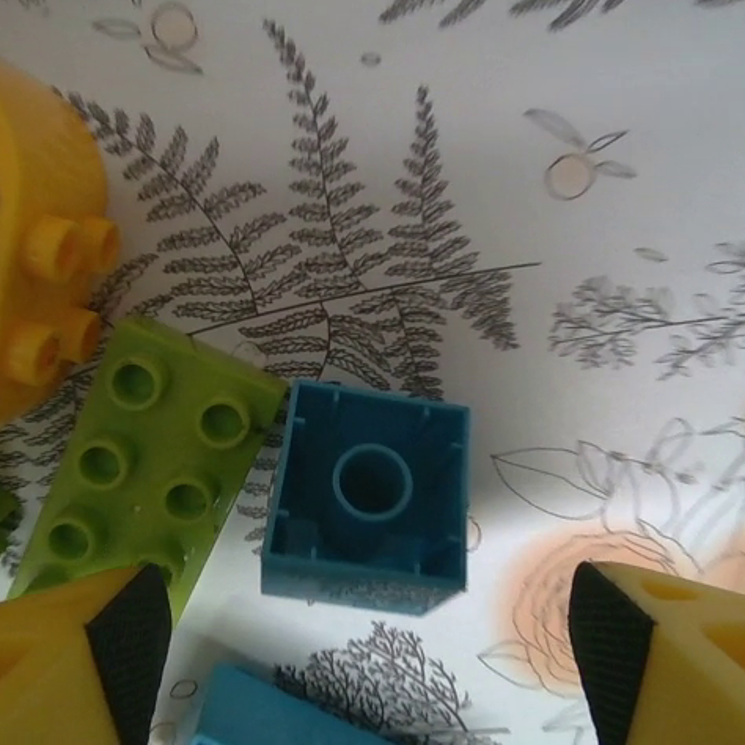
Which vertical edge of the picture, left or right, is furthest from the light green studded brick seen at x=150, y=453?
right
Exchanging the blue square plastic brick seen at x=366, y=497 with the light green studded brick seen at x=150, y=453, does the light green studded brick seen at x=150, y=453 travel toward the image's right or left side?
right
